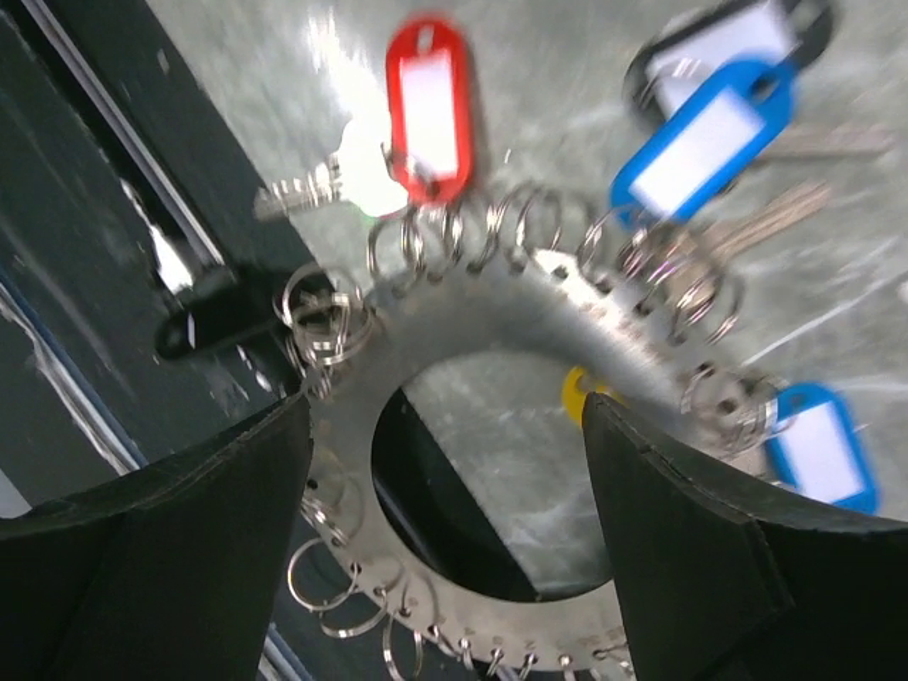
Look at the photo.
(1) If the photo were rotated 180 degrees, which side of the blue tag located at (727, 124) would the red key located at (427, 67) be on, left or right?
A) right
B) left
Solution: A
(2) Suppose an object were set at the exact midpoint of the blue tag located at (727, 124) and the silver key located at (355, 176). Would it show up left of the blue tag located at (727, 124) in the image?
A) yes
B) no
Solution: A
